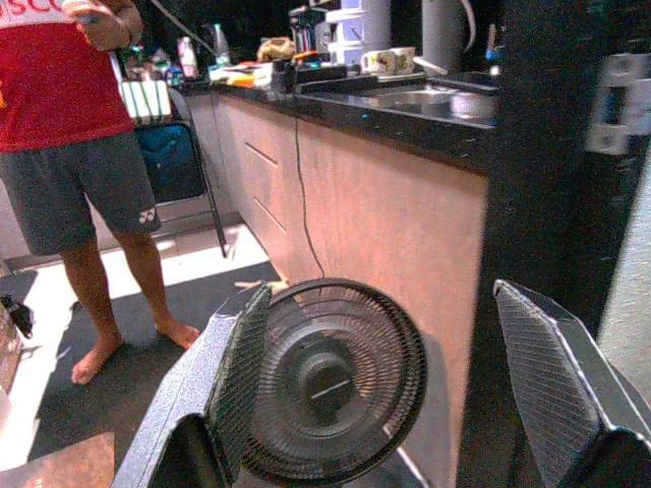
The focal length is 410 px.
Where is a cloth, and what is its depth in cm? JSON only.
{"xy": [48, 182], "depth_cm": 106.9}
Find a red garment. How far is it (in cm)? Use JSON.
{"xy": [59, 97], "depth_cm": 100.7}
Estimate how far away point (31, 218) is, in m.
1.096
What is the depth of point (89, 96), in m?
1.042
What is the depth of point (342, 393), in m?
0.617
